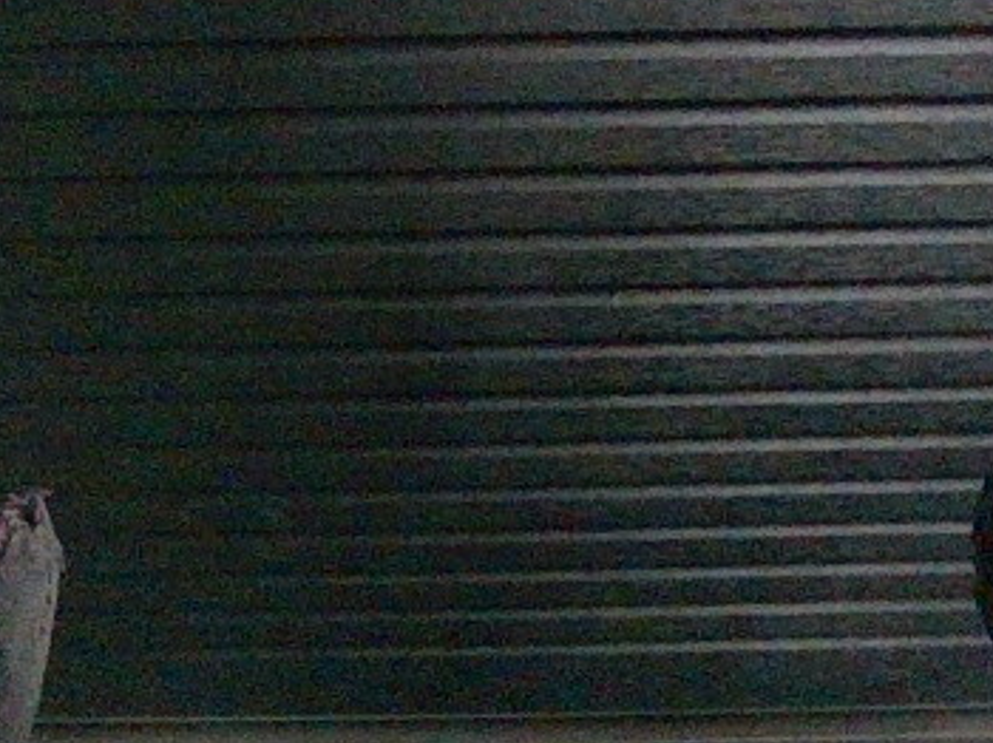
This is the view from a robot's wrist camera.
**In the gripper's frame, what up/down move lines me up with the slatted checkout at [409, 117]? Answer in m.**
0.077 meters down

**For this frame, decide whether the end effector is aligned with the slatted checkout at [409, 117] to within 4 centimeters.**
no

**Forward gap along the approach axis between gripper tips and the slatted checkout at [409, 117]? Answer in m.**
0.257 meters

